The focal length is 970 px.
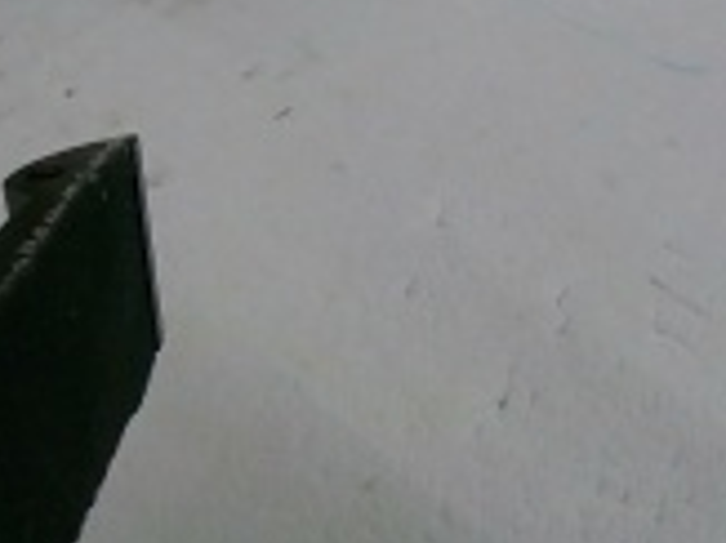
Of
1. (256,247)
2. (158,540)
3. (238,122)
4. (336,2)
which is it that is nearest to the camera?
(158,540)

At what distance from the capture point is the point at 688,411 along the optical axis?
164 mm

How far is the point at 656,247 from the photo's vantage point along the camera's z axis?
7.43 inches

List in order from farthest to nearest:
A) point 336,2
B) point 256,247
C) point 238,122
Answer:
point 336,2 > point 238,122 > point 256,247

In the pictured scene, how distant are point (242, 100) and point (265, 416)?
0.077 meters

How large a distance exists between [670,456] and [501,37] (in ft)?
0.369

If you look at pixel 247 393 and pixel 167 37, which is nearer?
pixel 247 393

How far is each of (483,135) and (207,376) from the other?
0.082 metres

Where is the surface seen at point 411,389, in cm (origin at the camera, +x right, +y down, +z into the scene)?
(0.8, 2.0, 16.3)

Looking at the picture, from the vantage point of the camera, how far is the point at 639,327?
175 mm

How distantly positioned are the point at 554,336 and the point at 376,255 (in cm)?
3.6

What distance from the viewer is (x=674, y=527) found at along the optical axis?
0.492 feet

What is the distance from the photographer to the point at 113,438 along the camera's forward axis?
100 mm

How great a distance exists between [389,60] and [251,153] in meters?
0.044

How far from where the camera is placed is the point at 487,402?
162 mm

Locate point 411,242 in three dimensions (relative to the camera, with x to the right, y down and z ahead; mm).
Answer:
(10, -6, 184)

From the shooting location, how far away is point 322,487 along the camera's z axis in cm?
15.0

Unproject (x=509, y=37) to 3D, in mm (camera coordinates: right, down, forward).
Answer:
(35, -56, 228)

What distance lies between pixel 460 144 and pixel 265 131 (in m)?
0.041

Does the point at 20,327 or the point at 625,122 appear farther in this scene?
the point at 625,122

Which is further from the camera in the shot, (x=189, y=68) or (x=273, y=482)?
(x=189, y=68)

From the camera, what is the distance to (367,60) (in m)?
0.218

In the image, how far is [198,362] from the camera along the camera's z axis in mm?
162
